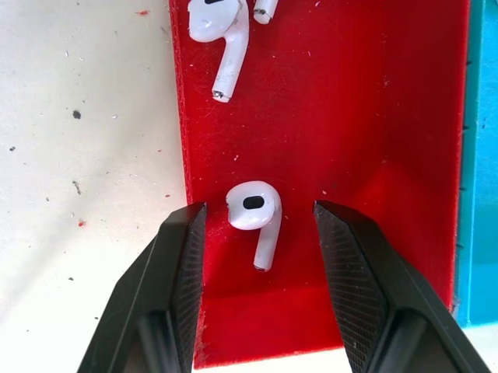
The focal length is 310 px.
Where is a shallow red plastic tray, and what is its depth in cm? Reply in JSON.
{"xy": [343, 113], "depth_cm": 10.9}
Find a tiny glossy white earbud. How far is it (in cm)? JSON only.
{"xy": [253, 201], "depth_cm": 10.1}
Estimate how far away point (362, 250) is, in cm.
6.6
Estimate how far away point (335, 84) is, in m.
0.107
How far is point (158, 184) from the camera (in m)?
0.113
